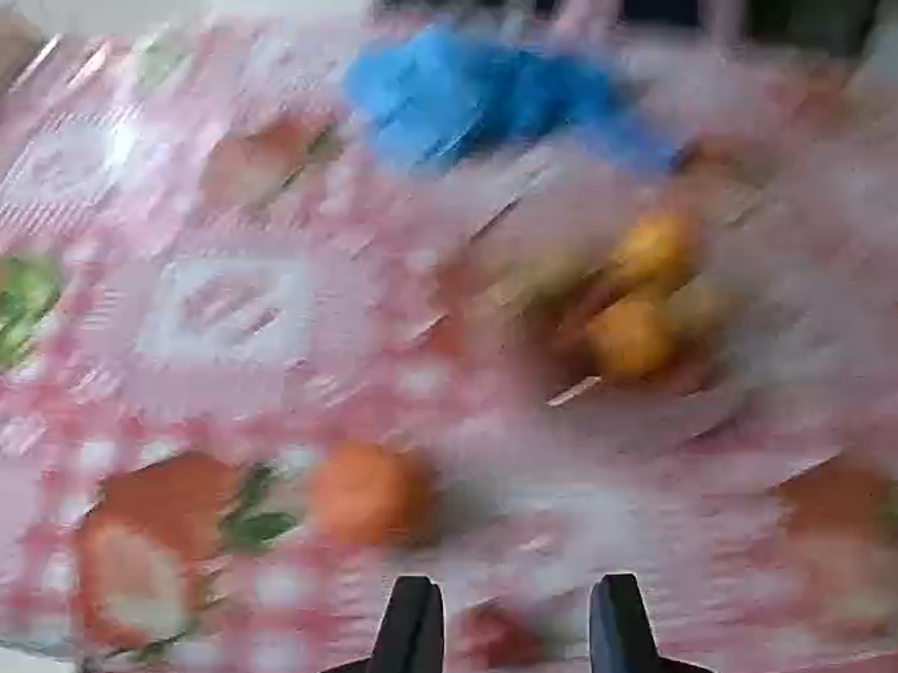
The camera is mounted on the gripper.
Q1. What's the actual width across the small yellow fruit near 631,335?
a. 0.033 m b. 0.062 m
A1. a.

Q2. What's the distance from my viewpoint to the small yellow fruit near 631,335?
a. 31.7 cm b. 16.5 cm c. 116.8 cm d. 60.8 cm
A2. a.

